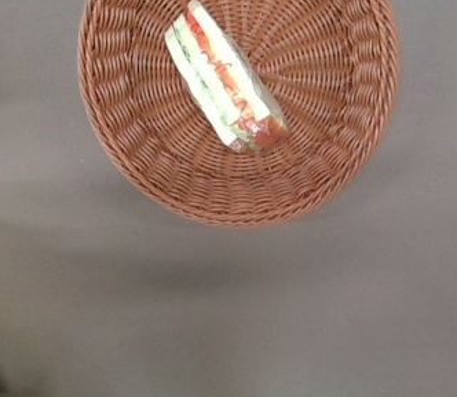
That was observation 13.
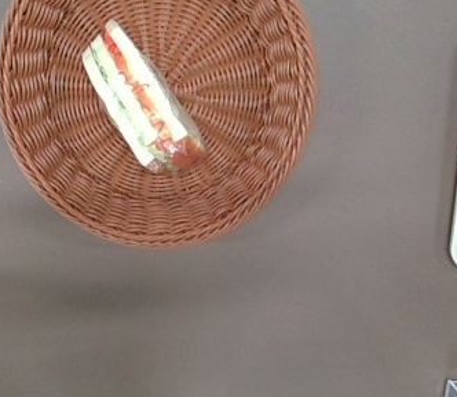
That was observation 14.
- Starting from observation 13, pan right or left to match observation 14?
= right
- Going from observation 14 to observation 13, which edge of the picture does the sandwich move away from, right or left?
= left
